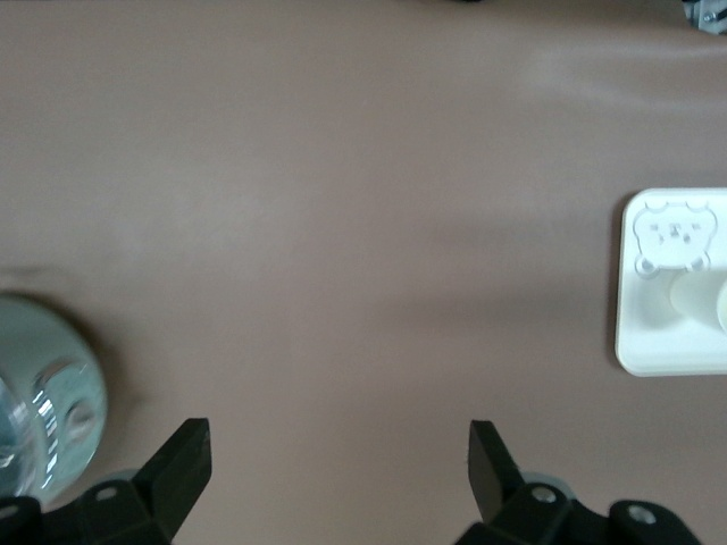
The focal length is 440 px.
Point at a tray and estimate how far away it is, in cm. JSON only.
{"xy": [659, 340], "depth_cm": 53.7}
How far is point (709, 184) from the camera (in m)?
0.52
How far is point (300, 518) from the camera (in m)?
0.55
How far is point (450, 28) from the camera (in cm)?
49.0
